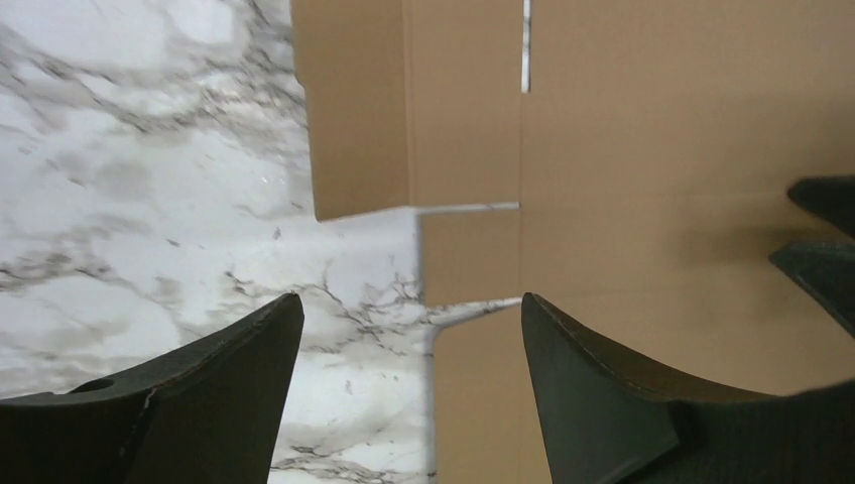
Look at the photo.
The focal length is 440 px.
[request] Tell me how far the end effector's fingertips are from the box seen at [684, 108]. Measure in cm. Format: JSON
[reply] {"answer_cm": 20.6}
